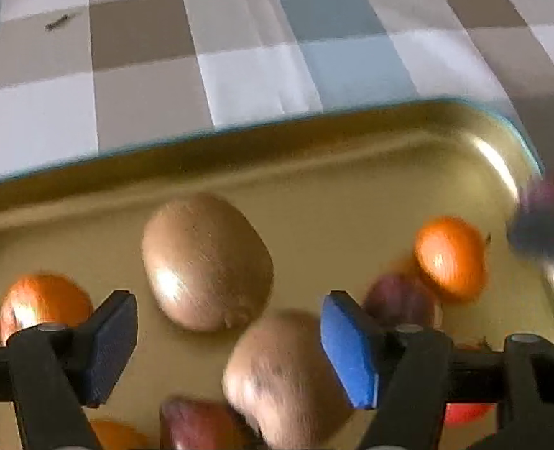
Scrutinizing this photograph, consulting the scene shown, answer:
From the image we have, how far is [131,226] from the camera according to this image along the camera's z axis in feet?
0.834

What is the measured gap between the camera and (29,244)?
24.2 cm

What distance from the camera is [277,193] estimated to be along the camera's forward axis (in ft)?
0.894

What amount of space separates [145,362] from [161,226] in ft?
0.206

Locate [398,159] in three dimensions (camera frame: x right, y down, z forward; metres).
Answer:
(0.067, -0.035, 0.290)

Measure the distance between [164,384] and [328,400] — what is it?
0.076 meters

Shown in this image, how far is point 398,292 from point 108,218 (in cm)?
14.1

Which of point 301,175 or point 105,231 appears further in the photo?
point 301,175

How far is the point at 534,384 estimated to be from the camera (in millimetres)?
80

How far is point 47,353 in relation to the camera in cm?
8.8

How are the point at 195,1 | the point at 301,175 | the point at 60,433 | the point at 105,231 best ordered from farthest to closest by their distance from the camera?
the point at 195,1, the point at 301,175, the point at 105,231, the point at 60,433

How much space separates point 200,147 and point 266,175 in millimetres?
40

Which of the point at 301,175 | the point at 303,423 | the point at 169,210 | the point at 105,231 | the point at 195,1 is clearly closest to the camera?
the point at 303,423

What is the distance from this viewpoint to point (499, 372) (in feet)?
0.312

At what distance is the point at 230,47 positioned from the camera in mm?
318

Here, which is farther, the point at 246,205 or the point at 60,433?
the point at 246,205

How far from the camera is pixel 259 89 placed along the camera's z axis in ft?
1.000

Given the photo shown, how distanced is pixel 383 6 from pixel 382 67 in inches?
2.38

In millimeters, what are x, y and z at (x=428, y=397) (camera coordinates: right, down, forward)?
(24, 27, 79)

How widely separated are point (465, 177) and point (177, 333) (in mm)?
178

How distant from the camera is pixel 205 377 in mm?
229

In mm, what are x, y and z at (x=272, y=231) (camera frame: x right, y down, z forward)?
(-2, 3, 263)

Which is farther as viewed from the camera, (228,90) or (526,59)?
(526,59)
